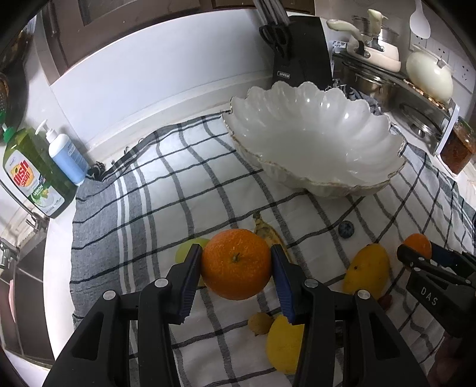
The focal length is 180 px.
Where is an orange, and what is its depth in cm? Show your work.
Pixel: (235, 257)
Endpoints: (201, 264), (271, 264)
Span in the image = 271 - 201 = 70 px
Physical span ≈ 4.0 cm
Depth = focal length × physical span / span in the image = 180 × 4.0 / 70 = 10.3 cm
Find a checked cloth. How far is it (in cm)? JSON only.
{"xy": [184, 184], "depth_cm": 26.9}
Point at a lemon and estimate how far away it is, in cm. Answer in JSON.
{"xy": [285, 338], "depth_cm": 10.7}
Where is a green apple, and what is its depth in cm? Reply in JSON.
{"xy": [182, 250], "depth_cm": 16.5}
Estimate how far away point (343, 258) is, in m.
0.18
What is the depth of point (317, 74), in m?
0.33
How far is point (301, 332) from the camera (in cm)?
10.4
